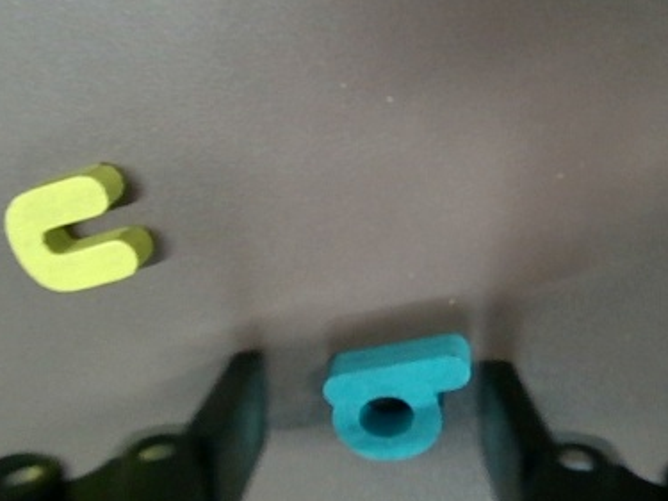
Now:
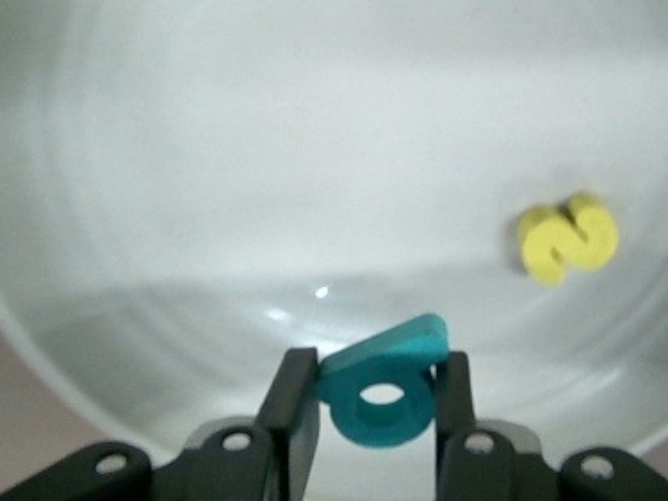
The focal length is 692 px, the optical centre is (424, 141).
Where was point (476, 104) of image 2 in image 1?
out of view
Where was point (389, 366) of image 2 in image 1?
moved
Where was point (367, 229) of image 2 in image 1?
out of view
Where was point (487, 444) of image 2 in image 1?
on the gripper
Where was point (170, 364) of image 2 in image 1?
out of view
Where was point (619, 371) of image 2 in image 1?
out of view
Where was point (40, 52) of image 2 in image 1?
out of view
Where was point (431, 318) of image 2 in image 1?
moved
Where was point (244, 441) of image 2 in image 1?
on the gripper
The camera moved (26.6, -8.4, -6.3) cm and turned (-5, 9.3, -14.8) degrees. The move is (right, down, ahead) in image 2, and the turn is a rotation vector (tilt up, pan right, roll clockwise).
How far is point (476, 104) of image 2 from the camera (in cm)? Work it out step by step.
Match in image 1: out of view, so can't triangulate
Estimated depth: about 16.6 cm
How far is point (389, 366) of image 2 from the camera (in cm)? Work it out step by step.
Match in image 1: it moved, so can't triangulate
Estimated depth: about 14.7 cm
